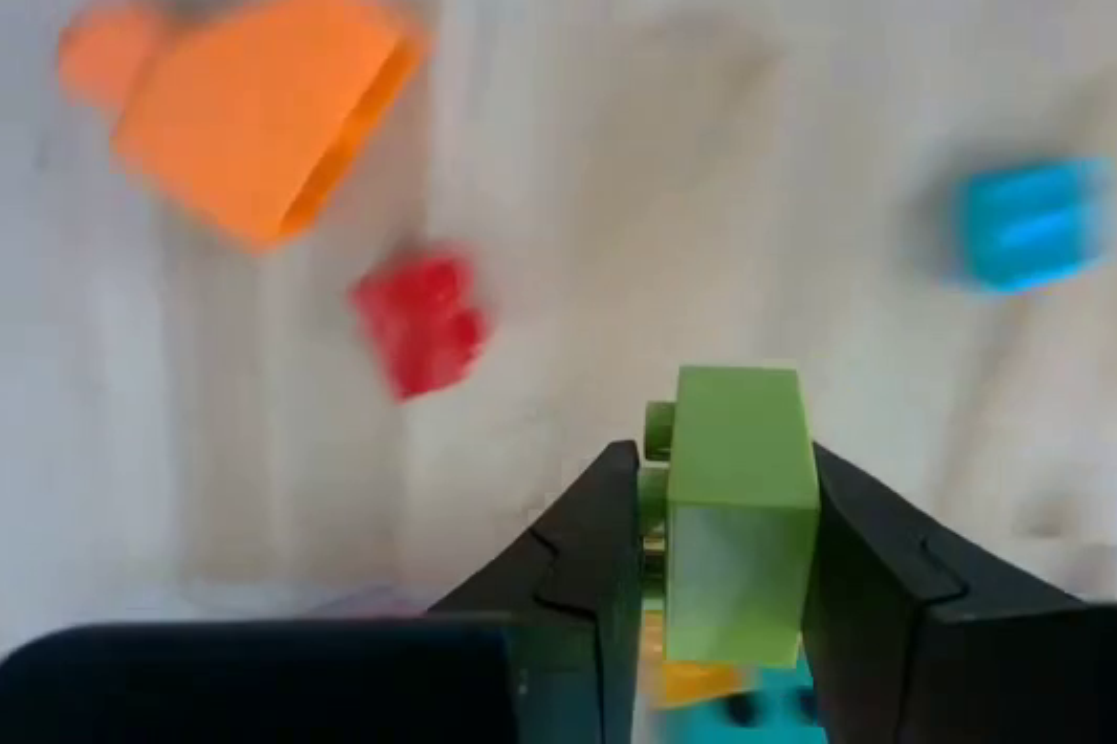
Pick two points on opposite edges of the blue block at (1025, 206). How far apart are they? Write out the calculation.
Actual span ≈ 3.6 cm
Opposite edges: (1025, 162), (1025, 290)
Span in the image = 290 − 162 = 128 px
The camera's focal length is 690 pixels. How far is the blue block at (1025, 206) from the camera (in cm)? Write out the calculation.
Distance from the camera = focal length × actual span ÷ span in the image = 690 × 3.6 ÷ 128 = 19.4 cm
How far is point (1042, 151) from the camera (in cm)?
20.5
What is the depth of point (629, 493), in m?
0.085
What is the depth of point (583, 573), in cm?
6.6
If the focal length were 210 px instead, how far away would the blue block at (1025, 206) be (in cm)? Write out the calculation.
Distance from the camera = focal length × actual span ÷ span in the image = 210 × 3.6 ÷ 128 = 5.9 cm
